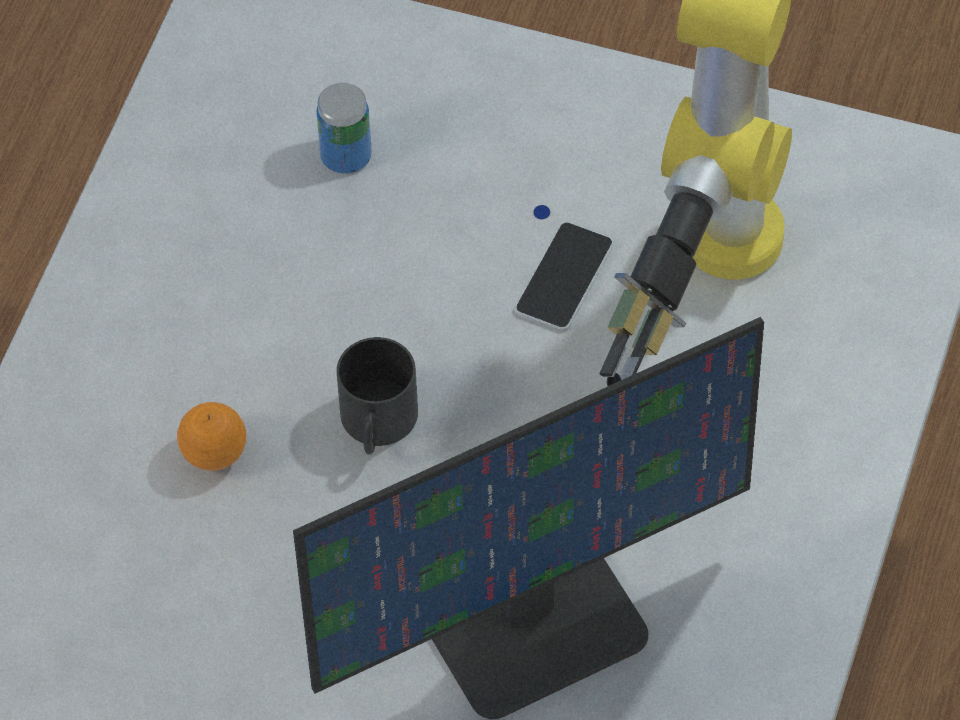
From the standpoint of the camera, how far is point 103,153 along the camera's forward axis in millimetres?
4488

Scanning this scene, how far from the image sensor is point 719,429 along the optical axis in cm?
395.3

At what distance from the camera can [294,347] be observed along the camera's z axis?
14.190 ft

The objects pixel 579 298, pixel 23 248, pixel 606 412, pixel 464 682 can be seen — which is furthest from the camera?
pixel 23 248

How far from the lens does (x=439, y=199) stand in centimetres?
444.1

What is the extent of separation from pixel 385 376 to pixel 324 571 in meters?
0.56

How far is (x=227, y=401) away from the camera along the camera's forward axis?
4.29 m

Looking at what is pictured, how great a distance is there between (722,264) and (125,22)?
1544 mm

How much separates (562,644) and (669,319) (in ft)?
1.31

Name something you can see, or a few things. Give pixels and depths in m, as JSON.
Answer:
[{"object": "mug", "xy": [377, 392], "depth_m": 4.283}, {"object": "monitor", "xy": [531, 533], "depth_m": 3.925}]

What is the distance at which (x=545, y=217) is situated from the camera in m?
4.42

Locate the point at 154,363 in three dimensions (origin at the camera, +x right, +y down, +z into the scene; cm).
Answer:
(-38.6, 0.4, 431.6)

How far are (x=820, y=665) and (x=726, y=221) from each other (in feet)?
1.85

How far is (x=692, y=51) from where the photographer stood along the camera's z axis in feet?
18.14

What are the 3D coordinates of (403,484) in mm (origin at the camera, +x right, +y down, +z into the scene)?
(-78, 127, 3715)

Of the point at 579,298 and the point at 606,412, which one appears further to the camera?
the point at 579,298

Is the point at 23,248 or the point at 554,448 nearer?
the point at 554,448

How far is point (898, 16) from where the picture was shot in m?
5.56
